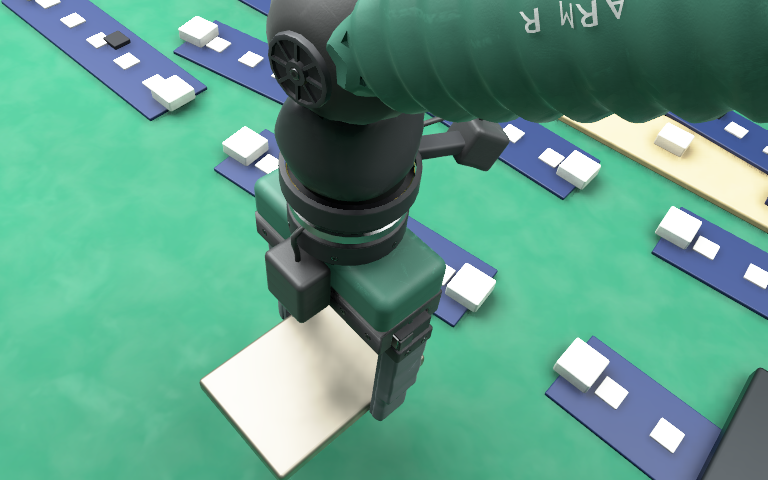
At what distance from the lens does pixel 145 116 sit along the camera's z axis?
738mm

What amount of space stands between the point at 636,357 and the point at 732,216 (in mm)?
230

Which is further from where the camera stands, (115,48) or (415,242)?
(115,48)

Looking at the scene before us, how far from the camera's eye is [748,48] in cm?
14.3

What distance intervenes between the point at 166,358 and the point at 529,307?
32.8 centimetres

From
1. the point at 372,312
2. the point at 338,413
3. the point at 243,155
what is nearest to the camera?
the point at 372,312

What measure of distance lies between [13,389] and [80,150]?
27.1cm

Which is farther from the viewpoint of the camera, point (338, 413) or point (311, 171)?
point (338, 413)

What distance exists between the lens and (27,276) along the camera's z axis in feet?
1.985

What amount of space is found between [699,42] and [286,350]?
1.207ft

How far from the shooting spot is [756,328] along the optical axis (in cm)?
63.6

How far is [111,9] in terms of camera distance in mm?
856

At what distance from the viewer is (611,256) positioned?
675mm

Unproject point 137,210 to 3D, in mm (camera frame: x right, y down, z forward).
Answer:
(-243, -29, 661)

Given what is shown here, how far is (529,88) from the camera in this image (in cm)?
19.2

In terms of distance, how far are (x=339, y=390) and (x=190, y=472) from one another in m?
0.151

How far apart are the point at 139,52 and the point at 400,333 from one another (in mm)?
599

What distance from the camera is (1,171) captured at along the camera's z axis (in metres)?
0.678

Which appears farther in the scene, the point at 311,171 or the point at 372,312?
the point at 372,312

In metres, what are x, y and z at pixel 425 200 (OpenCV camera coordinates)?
(0.043, -0.041, 0.701)

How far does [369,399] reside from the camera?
17.78 inches

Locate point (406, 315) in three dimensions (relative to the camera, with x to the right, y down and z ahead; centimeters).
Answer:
(1.2, 4.0, 35.1)

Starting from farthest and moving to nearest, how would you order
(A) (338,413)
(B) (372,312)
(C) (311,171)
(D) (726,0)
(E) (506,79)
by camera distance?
(A) (338,413), (B) (372,312), (C) (311,171), (E) (506,79), (D) (726,0)
